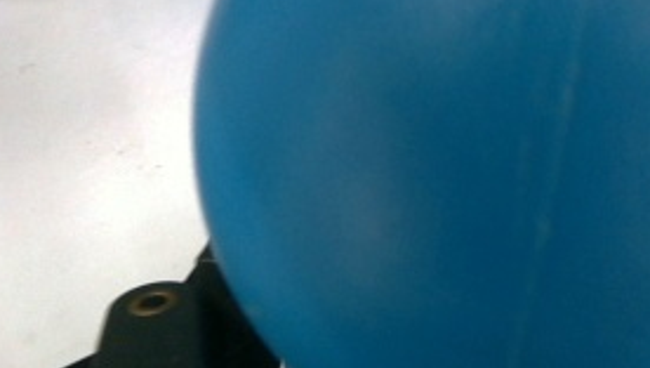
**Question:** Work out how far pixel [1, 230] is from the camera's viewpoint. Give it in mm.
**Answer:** About 222 millimeters

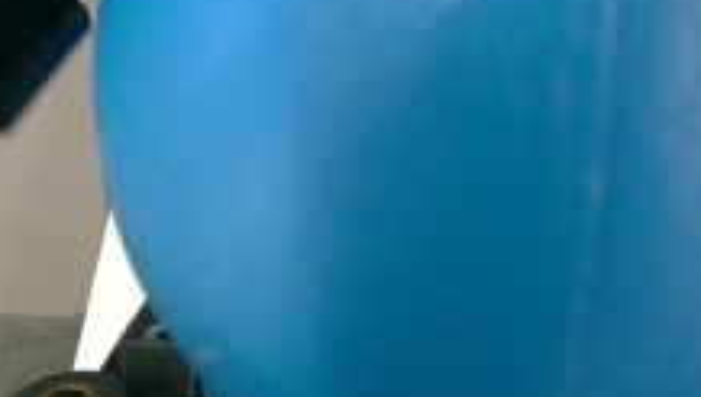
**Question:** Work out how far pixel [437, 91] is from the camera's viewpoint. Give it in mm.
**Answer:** About 44 millimeters

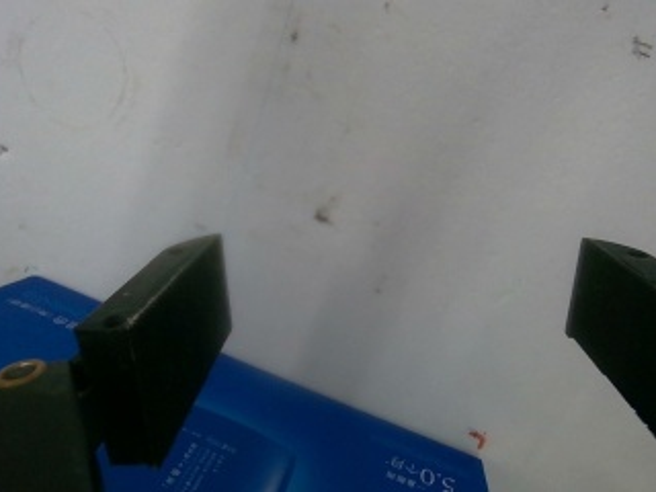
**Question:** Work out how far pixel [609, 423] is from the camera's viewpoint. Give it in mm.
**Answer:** About 205 millimeters

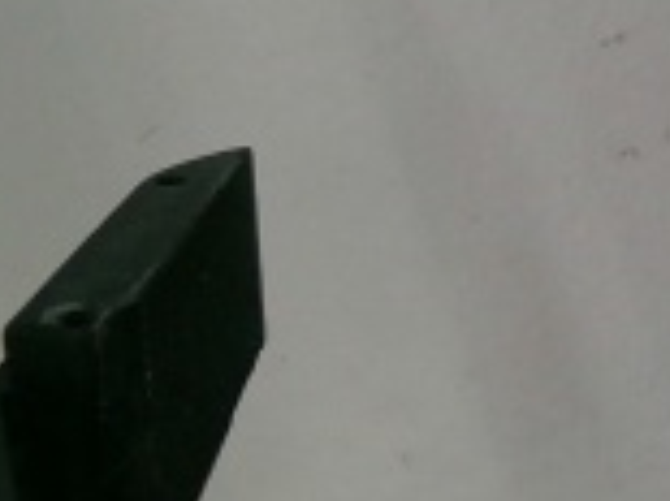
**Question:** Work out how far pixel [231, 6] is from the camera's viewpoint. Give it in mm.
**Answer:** About 218 millimeters

